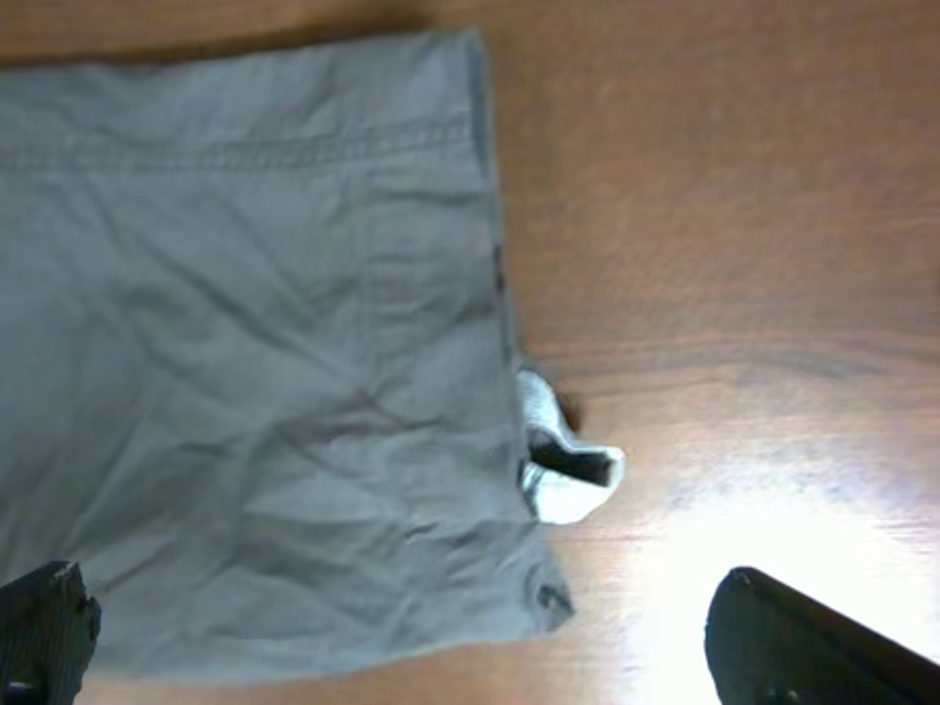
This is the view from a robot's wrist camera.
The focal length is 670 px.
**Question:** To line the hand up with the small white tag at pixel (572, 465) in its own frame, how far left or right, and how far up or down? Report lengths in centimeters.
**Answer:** right by 8.0 and down by 10.6

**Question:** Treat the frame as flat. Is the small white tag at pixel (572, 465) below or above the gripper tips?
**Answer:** above

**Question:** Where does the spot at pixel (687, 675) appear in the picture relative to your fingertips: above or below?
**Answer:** below

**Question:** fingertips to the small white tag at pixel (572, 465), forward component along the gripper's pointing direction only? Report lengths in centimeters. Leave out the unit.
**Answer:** 19.3

